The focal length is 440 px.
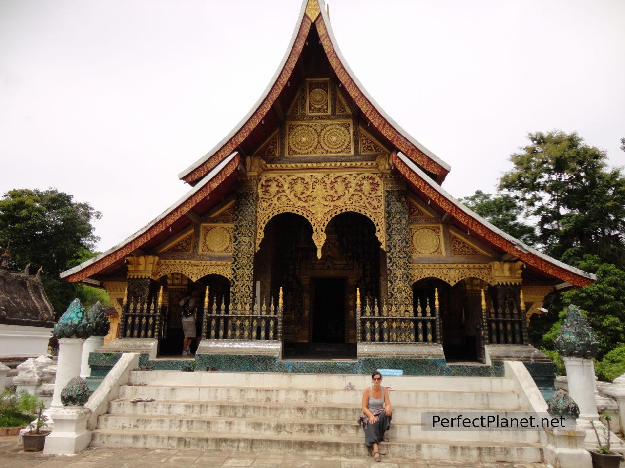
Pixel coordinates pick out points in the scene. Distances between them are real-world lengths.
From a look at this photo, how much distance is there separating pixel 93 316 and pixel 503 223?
18.6 metres

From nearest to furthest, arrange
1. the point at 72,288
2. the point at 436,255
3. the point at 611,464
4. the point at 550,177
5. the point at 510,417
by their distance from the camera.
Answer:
the point at 611,464
the point at 510,417
the point at 436,255
the point at 550,177
the point at 72,288

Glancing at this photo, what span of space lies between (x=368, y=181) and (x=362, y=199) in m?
0.36

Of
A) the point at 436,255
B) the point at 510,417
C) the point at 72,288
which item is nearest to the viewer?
the point at 510,417

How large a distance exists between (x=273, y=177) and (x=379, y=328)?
3333mm

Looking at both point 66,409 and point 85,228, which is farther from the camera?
point 85,228

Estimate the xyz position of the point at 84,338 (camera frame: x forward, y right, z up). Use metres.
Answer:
(5.63, -2.92, -1.34)

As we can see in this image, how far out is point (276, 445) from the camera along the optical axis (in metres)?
4.86

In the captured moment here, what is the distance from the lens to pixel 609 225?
16781 millimetres

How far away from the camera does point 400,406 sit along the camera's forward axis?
5605 millimetres

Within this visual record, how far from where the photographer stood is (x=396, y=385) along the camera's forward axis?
6.29 meters

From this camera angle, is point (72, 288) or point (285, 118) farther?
point (72, 288)

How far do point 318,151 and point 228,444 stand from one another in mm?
5255

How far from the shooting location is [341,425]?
201 inches

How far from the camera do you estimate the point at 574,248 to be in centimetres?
1664

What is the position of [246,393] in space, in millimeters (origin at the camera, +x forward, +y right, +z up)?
(5934, -886, -2151)

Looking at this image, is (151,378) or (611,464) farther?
(151,378)

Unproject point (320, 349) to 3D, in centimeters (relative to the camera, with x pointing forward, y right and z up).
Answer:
(988, 18, -259)

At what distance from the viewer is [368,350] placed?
22.2ft

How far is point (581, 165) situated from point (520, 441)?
16.5 metres

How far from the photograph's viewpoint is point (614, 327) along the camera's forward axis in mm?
14312

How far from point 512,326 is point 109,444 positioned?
238 inches

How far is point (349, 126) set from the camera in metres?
8.37
